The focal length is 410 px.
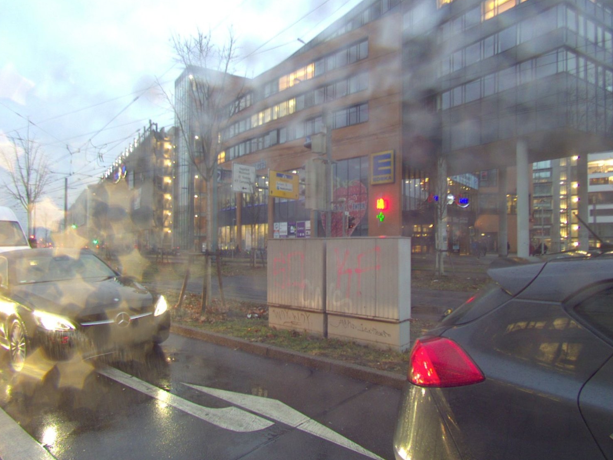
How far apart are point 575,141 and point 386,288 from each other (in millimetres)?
37031

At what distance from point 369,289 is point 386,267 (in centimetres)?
39

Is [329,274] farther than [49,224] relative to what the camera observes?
No

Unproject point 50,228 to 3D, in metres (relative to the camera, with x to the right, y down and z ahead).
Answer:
(-35.55, -0.13, 55.12)

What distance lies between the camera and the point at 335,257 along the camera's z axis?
19.4ft

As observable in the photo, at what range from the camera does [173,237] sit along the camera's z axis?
228 ft

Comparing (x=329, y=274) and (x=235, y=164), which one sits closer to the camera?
(x=329, y=274)

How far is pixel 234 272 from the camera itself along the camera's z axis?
24595 mm

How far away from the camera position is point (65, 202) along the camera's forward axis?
49865mm

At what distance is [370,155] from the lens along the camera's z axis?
135 ft

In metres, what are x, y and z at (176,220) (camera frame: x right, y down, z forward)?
(-22.07, -1.56, 68.53)

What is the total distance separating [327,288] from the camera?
6091 mm

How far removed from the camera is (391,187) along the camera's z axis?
39811 millimetres

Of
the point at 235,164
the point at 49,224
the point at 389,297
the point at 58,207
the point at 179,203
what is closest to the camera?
the point at 389,297

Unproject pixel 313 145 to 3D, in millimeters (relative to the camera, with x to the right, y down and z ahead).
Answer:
(158, -1833, 9265)

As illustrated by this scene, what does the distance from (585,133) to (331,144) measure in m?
31.6

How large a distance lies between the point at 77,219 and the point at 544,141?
48685 millimetres

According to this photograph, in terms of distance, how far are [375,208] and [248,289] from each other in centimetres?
2714

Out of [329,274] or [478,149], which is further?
[478,149]

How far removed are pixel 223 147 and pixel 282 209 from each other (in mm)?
25402

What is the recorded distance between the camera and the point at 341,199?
30.2 ft

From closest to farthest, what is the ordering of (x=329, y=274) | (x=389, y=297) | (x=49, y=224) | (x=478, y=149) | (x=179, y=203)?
1. (x=389, y=297)
2. (x=329, y=274)
3. (x=478, y=149)
4. (x=49, y=224)
5. (x=179, y=203)

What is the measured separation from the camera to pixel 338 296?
5.85 metres
